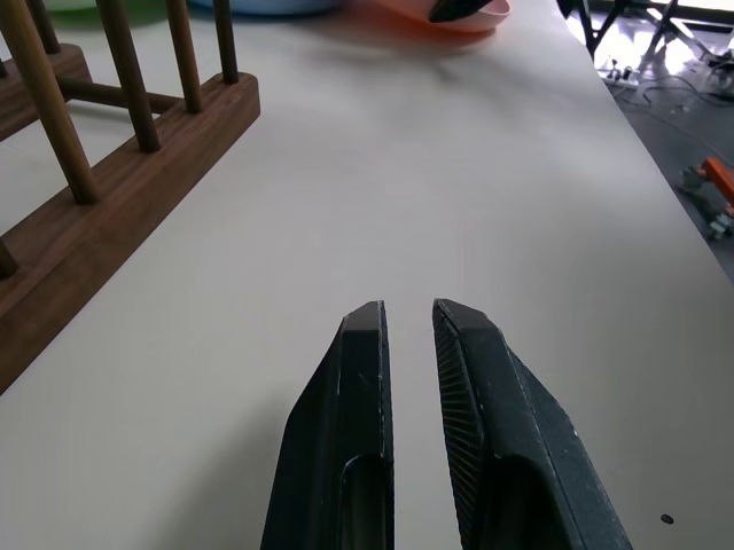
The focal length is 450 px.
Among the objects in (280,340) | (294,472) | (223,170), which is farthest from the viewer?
(223,170)

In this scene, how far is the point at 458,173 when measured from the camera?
0.213 meters

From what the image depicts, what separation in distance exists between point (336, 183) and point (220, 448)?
12.4cm

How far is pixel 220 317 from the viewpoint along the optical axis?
0.468 ft

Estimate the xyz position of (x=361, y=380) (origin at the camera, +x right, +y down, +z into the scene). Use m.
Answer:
(-0.001, 0.016, 0.068)

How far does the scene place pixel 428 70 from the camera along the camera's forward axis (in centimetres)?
30.2

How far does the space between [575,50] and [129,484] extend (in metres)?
0.417

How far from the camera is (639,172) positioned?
236mm

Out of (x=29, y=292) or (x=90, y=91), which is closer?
(x=29, y=292)

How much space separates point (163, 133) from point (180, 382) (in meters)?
0.105

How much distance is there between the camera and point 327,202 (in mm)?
189

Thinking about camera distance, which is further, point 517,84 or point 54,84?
point 517,84

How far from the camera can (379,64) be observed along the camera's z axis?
30.0 centimetres

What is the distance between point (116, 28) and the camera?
0.450 feet

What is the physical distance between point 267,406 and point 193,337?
1.36 inches

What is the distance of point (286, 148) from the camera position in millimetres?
218

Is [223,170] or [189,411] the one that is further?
[223,170]

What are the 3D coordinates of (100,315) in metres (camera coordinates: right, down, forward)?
(-0.082, 0.012, 0.139)

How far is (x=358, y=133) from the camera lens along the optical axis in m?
0.232

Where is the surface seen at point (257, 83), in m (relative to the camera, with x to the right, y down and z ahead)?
(-0.054, -0.098, 0.226)

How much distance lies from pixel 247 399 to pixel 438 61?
28.1 cm

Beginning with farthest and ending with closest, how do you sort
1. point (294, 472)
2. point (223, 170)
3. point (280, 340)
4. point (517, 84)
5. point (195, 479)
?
point (517, 84)
point (223, 170)
point (280, 340)
point (195, 479)
point (294, 472)
